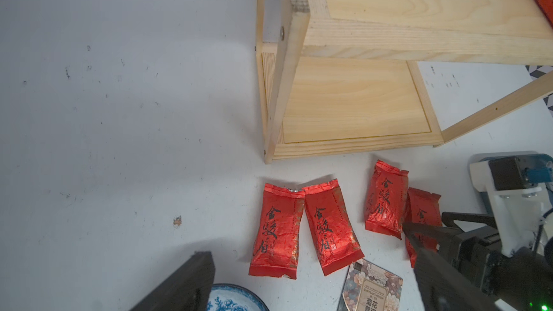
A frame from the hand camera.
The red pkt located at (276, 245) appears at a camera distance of 25.0 cm.
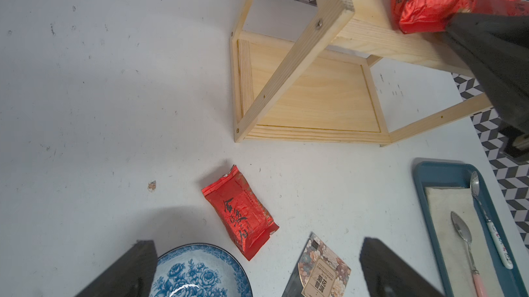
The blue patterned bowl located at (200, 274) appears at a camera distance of 24.6 cm.
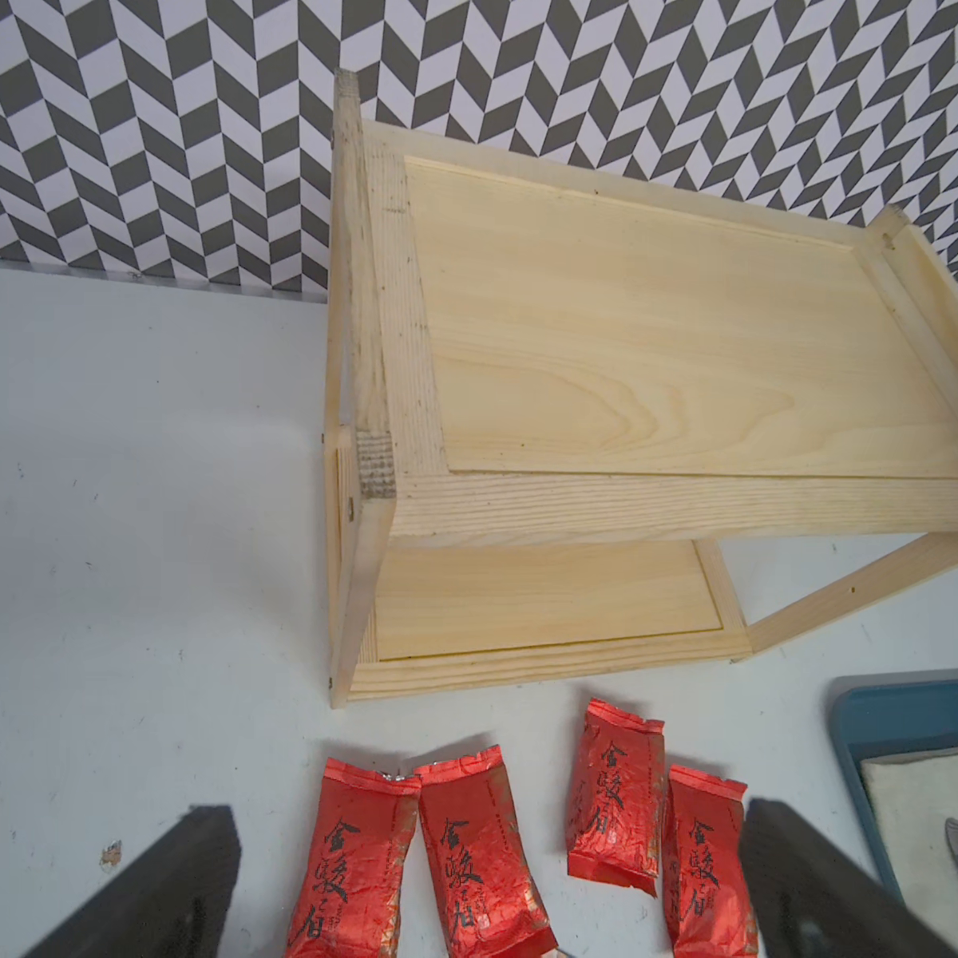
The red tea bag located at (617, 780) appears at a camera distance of 32.7 cm.
